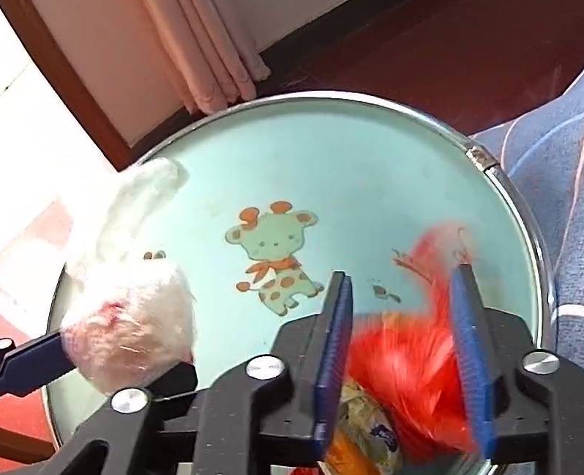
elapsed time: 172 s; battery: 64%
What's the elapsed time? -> The elapsed time is 172 s.
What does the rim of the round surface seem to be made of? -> Shiny metal
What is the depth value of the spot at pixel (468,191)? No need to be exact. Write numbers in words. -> Seventeen centimetres.
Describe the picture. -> A black gripper holds a crumpled, whitish plastic-wrapped item over a round pale green surface with a cartoon giraffe on it, near a red plastic bag.
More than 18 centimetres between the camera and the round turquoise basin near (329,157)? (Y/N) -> Y.
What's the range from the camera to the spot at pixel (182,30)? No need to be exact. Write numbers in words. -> Eighty-six centimetres.
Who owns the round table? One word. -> Unknown
